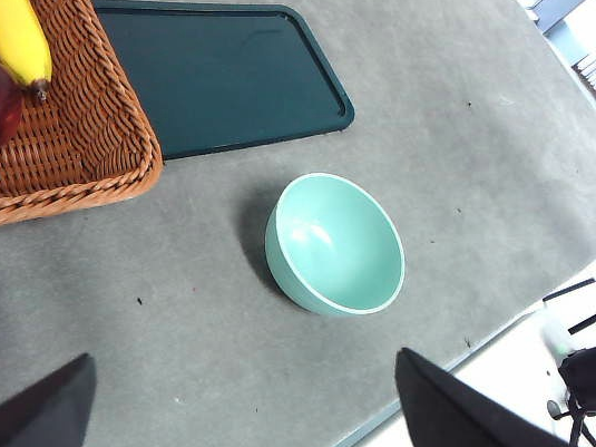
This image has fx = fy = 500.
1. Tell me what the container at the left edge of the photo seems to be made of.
It seems to be made of woven wicker.
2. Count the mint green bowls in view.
One bowl
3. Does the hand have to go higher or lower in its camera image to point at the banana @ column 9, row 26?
up
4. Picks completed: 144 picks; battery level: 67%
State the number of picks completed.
144 picks
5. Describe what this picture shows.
A mint green bowl sits on a speckled grey surface near a dark green tray and a brown woven basket holding a yellow banana and a dark red item, with dark gripper fingers at the bottom edge.
